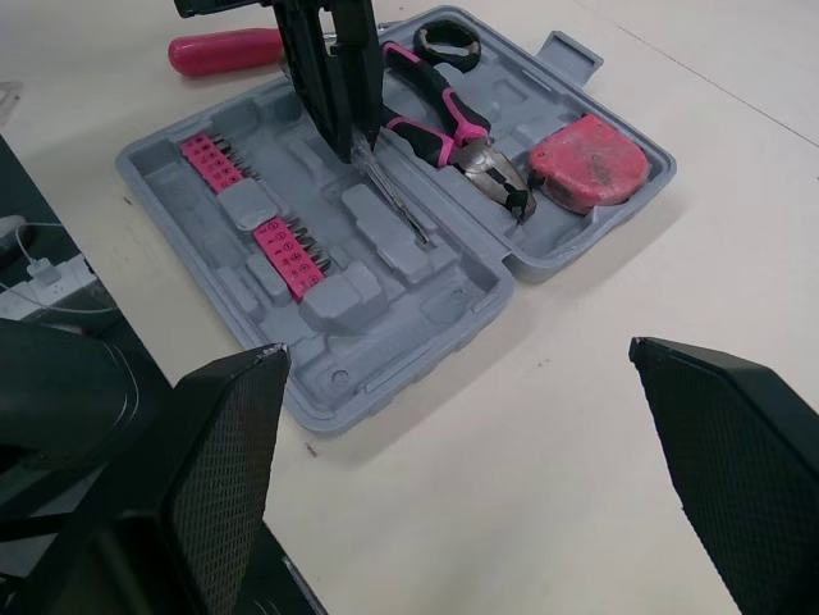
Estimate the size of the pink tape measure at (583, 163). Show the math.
Actual size ≈ 5.8 cm
Edges: (546, 138), (629, 196)
Size in pixels = √((629 - 546)² + (196 - 138)²) = 101 px
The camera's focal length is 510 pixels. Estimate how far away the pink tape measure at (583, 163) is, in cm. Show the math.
Depth = focal length · actual size / size in pixels = 510 · 5.8 / 101 = 29.3 cm
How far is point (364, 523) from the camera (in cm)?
20.7
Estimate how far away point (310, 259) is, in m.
0.249
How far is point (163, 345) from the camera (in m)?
0.243
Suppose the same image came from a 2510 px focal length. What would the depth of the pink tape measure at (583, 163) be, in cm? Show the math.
Depth = focal length · actual size / size in pixels = 2510 · 5.8 / 101 = 144.1 cm
